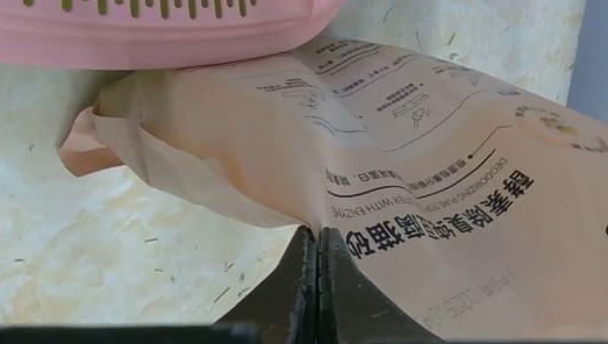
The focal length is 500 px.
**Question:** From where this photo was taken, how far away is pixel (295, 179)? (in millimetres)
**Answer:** Roughly 171 mm.

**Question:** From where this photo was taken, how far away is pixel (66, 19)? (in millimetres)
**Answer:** Roughly 195 mm.

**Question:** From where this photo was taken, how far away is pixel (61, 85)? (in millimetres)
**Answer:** Roughly 288 mm.

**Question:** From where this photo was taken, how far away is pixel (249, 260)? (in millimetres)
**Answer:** Roughly 425 mm.

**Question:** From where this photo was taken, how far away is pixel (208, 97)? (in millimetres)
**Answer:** Roughly 222 mm.

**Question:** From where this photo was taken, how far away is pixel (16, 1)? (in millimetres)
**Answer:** Roughly 182 mm.

